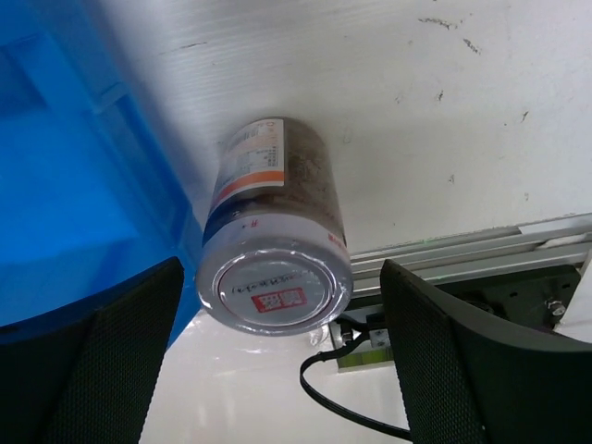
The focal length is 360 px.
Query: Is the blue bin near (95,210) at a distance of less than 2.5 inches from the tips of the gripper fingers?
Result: no
